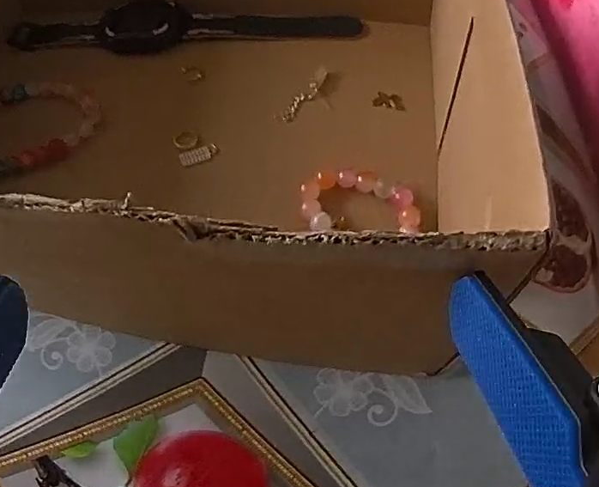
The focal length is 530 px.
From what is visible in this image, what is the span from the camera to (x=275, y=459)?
186 millimetres

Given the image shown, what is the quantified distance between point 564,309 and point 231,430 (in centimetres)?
14.5

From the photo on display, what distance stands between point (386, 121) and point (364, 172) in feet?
0.114

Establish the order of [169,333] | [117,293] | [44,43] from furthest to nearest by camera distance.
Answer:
[44,43]
[169,333]
[117,293]

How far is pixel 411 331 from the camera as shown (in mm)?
153

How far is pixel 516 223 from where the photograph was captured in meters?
0.125

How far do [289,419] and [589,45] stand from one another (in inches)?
11.75

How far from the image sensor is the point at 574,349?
0.204 m

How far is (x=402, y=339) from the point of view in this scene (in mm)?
162

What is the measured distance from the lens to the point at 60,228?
0.406ft

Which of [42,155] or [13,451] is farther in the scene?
[42,155]

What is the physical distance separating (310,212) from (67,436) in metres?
0.139

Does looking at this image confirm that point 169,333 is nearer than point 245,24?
Yes

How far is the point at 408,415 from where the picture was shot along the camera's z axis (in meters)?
0.196

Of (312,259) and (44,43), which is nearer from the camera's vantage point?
(312,259)

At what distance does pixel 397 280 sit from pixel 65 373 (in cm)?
15.2

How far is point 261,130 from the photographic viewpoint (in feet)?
0.849

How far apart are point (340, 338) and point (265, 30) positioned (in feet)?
0.660

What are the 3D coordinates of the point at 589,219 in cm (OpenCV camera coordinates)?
(14.3, -0.6, 23.4)

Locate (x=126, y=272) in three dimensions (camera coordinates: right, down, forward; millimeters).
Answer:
(-48, 9, 144)

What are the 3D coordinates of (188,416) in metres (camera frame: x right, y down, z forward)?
(-0.040, 0.068, 0.194)

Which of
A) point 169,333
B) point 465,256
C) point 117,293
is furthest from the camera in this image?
point 169,333

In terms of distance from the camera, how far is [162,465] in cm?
18.1
